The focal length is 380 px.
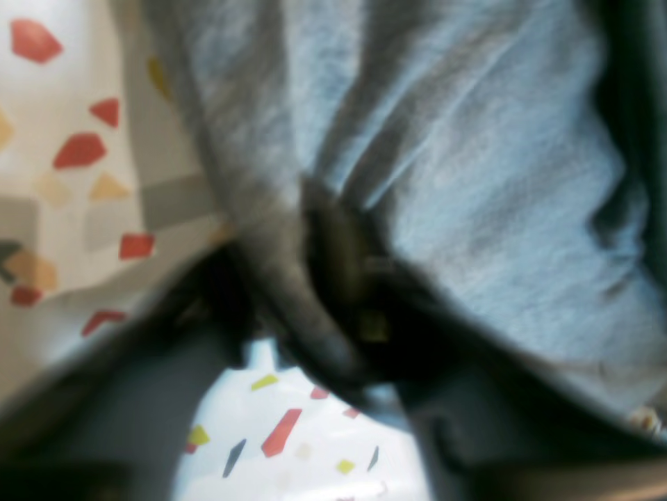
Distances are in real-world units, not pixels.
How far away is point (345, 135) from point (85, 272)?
7.9cm

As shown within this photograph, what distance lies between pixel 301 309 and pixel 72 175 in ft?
0.215

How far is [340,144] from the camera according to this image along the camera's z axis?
0.109 meters

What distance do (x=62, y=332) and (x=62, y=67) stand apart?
65mm

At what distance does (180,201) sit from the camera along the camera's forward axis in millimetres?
96

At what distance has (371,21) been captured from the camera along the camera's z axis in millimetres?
104

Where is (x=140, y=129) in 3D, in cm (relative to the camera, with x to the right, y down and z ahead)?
(-4.8, -3.0, 9.1)

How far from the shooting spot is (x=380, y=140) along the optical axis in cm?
11.3

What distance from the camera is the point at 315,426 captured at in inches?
5.15

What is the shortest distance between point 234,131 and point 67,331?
0.068m

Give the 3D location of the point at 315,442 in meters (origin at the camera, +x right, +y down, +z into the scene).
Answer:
(-0.007, 0.069, 0.134)

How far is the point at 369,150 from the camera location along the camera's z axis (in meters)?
0.113

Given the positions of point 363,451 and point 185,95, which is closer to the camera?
point 185,95

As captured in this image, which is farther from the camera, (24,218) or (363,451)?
(363,451)

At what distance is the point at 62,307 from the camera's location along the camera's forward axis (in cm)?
9.2

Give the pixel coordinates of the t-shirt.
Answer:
[476, 175]

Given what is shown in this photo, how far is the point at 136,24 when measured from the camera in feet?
0.281
